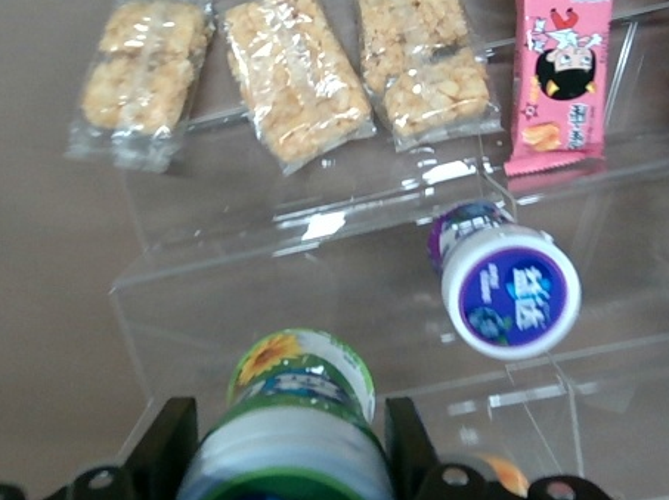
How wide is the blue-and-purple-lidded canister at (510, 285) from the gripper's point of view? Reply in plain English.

Somewhere near 0.051 metres.

